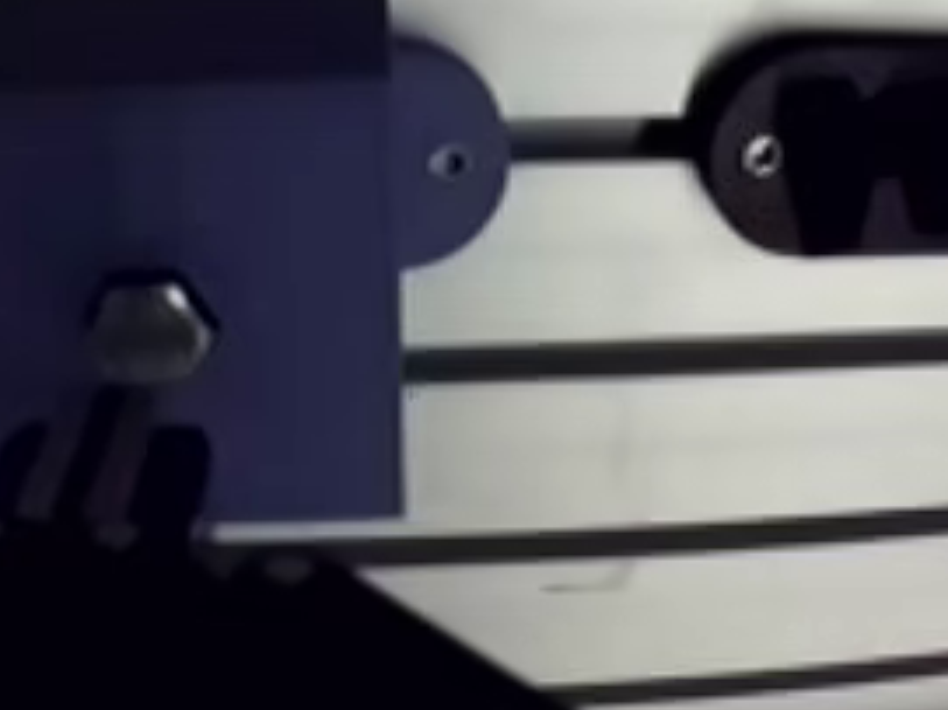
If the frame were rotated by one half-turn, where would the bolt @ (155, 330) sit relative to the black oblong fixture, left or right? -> right
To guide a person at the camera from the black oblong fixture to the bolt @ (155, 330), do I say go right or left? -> left
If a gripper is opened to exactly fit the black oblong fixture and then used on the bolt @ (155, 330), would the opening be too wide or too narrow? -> too wide
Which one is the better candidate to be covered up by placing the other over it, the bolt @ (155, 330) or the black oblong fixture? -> the bolt
